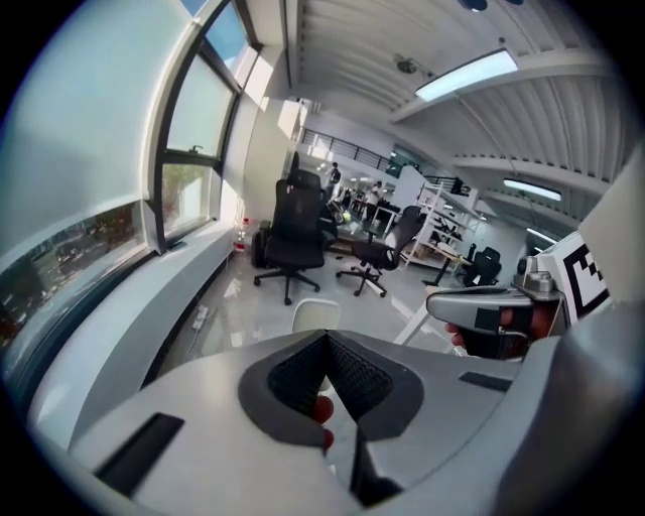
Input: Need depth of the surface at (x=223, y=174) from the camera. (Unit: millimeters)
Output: 1363 mm
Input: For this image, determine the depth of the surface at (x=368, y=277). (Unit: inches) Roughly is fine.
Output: 74 in
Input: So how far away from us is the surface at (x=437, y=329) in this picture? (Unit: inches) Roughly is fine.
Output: 58 in
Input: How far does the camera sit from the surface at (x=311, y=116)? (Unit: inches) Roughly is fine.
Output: 157 in
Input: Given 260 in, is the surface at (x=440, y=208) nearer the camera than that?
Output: Yes
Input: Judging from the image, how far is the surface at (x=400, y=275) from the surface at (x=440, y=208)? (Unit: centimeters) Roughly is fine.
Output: 182 cm
